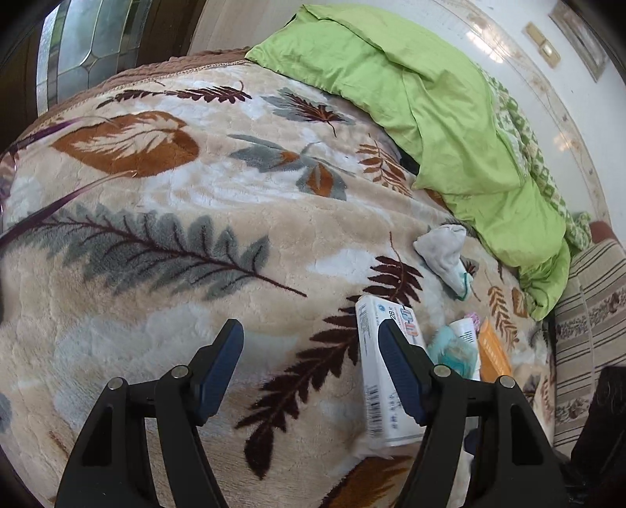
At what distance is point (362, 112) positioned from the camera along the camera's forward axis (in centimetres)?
40.4

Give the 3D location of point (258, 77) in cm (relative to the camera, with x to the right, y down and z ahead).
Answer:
(-9.9, -34.4, 34.8)

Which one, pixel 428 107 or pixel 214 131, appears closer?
pixel 214 131

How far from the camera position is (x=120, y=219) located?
0.387 ft

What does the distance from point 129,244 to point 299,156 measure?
0.19 metres

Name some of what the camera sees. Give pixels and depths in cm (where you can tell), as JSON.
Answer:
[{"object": "leaf-patterned blanket", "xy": [176, 320], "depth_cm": 11.4}, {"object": "green quilt", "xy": [430, 97], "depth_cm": 32.9}, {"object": "white carton", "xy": [371, 390], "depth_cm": 13.0}, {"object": "striped cushion", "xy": [587, 312]}]

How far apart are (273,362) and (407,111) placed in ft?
1.43

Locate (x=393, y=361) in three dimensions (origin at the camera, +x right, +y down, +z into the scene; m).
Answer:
(0.032, 0.040, 0.084)

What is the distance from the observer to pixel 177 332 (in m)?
0.11

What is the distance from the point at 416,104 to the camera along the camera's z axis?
1.111 ft

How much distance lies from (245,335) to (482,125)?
1.762 feet

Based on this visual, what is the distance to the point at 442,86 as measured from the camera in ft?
1.04

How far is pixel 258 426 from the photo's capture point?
0.10m

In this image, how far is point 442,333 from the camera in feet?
0.65

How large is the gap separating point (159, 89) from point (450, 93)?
49.5 centimetres

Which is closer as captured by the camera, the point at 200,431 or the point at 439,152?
the point at 200,431

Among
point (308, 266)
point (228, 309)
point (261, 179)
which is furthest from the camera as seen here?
point (261, 179)

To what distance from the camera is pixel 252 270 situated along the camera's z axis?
155mm
